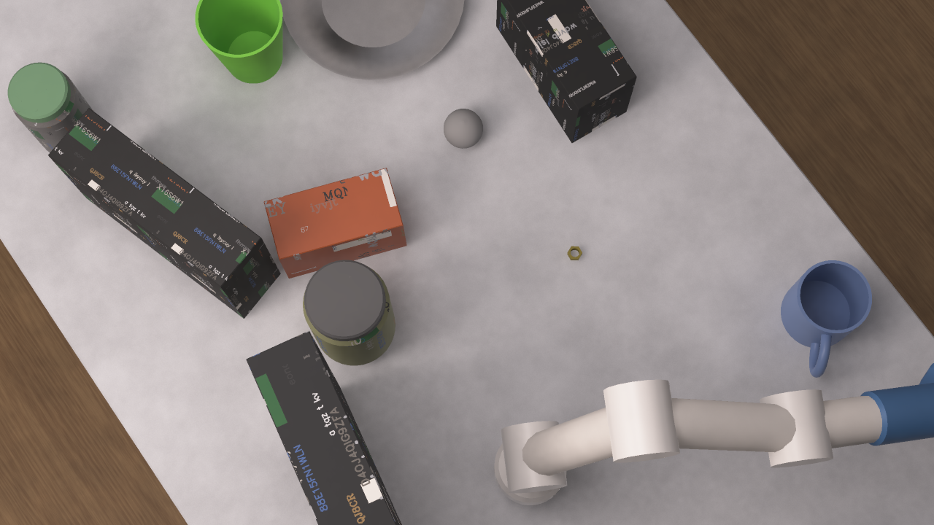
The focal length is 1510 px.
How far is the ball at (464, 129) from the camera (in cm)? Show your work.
Real size ≈ 3.9 cm
Opposite edges: (449, 114), (477, 142)
Size in the image = sqrt((477 - 449)^2 + (142 - 114)^2) = 40 px
Distance from the camera = focal length * real size / size in the image = 1510 * 3.9 / 40 = 147.2 cm
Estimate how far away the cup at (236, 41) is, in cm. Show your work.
Real size ≈ 8.1 cm
Opposite edges: (203, 41), (282, 41)
Size in the image = 282 - 203 = 79 px
Distance from the camera = focal length * real size / size in the image = 1510 * 8.1 / 79 = 154.8 cm
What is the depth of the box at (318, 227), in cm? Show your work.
Real size ≈ 12.0 cm
Opposite edges: (274, 240), (396, 206)
Size in the image = sqrt((396 - 274)^2 + (240 - 206)^2) = 127 px
Distance from the camera = focal length * real size / size in the image = 1510 * 12.0 / 127 = 142.7 cm
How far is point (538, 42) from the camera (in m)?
1.442
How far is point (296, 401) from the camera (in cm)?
117.5
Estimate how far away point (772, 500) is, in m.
1.439
